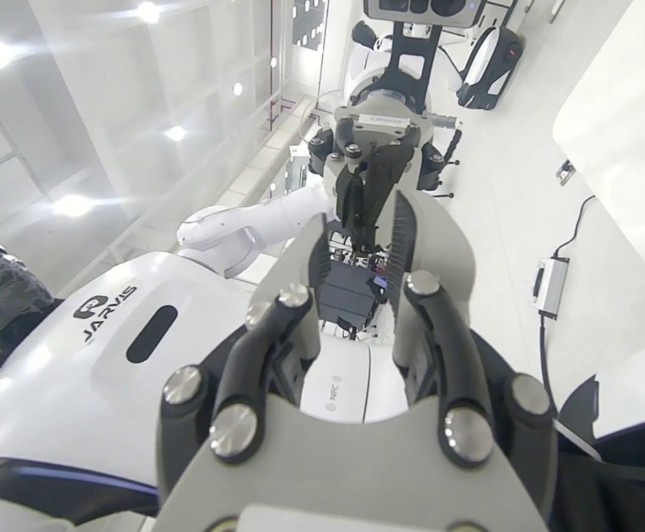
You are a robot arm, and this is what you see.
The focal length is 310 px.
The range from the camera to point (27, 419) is 1 ft.
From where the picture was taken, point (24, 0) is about 11 ft away.
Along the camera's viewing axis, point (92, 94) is 13 ft out.
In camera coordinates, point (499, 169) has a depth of 7 ft.
